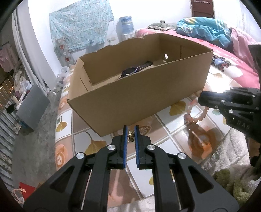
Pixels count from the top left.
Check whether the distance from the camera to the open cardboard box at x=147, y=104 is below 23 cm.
Yes
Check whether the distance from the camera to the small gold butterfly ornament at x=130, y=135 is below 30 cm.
Yes
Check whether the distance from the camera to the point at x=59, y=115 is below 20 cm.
No
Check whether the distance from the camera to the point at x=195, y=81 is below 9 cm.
No
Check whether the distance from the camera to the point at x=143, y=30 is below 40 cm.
No
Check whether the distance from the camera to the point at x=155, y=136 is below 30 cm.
Yes
